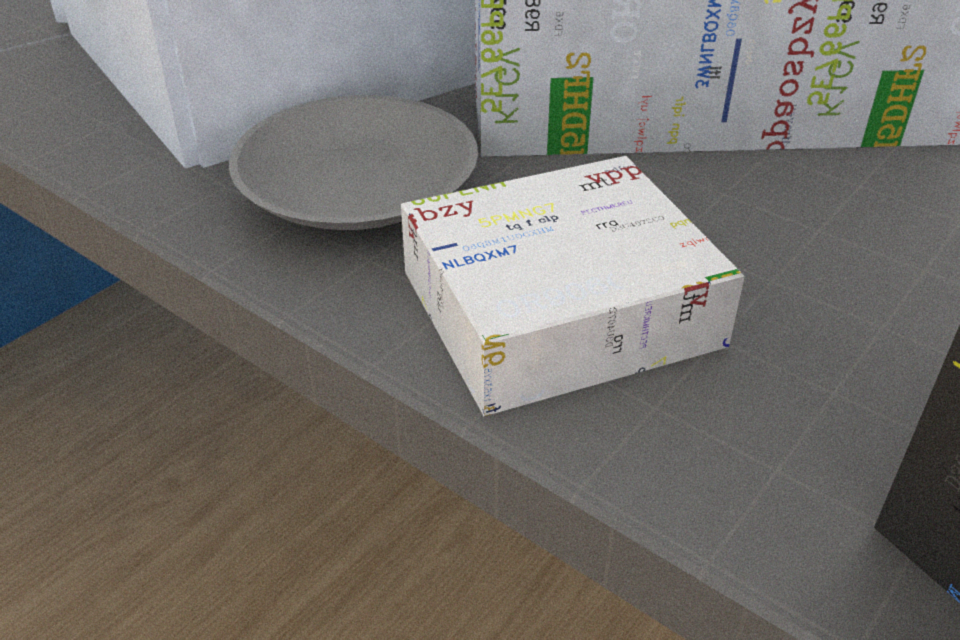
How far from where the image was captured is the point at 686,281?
274 mm

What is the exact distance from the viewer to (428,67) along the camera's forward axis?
411mm

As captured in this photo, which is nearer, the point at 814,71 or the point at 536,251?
the point at 536,251

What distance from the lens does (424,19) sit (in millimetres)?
397

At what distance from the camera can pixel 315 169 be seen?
36.7 cm

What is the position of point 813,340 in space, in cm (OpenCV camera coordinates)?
(10.3, 0.6, 29.8)

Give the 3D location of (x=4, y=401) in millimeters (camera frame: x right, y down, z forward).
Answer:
(-563, 97, 1139)

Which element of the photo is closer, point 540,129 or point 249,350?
point 249,350

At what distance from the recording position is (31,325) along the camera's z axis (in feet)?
4.05

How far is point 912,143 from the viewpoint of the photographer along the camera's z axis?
1.266 ft

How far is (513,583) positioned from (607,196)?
0.70 metres

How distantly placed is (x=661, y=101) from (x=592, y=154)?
0.111 feet

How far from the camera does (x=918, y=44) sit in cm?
35.8

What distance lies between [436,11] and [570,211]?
143 mm

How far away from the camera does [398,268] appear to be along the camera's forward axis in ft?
1.07
